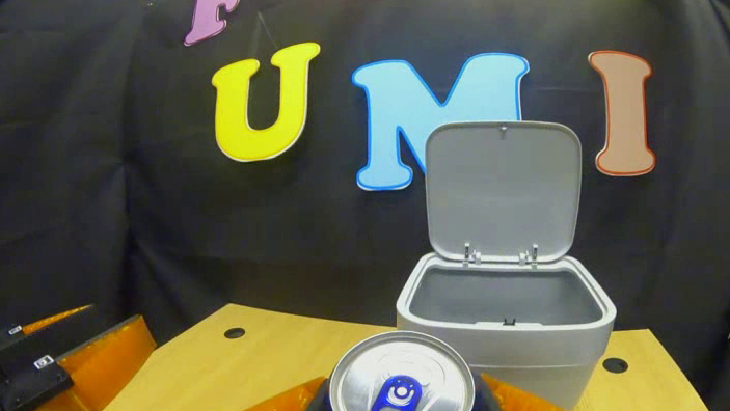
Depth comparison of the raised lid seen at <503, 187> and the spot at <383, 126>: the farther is the spot at <383, 126>.
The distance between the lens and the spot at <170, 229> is 80.5 cm.
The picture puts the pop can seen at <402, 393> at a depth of 11.2 cm.
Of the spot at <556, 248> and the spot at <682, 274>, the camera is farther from the spot at <682, 274>.
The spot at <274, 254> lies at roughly 74.1 cm from the camera.
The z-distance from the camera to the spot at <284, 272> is 74.6 cm.
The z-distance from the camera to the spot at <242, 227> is 75.1 cm.
